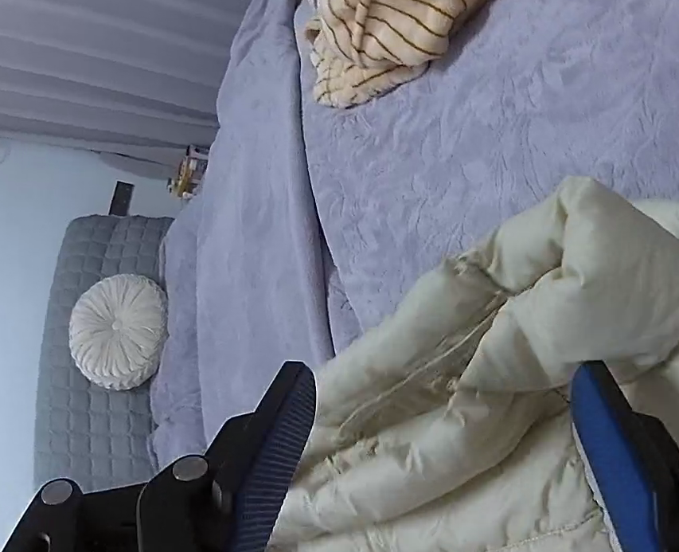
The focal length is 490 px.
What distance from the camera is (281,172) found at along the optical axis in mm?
655

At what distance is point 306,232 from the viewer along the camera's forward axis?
0.52 m

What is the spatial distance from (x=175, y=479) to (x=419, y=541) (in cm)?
14.7

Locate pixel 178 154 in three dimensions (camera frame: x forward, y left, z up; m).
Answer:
(2.133, 0.766, 0.543)

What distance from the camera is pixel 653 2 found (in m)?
0.17

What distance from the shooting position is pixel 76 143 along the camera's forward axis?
198.8 cm

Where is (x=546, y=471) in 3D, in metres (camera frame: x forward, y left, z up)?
(0.152, -0.070, -0.071)

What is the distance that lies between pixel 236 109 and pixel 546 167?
35.49 inches

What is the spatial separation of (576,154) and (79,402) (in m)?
1.56

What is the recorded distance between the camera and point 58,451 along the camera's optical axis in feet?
4.13

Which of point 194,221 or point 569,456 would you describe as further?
point 194,221

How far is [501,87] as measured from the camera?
277 mm

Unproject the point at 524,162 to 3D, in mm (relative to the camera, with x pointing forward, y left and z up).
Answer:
(251, -102, 63)

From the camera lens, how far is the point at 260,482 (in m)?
0.09

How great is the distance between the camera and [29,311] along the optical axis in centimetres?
158.3

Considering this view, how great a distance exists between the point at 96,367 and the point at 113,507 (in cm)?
146.2

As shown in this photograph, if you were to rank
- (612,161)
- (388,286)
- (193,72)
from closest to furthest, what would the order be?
(612,161), (388,286), (193,72)

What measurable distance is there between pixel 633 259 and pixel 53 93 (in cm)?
217.4

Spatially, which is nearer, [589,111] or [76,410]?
[589,111]

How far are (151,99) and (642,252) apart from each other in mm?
2045

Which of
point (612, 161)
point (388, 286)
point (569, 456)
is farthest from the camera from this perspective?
point (388, 286)

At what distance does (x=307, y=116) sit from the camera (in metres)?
0.58

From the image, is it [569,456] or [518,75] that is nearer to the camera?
[569,456]
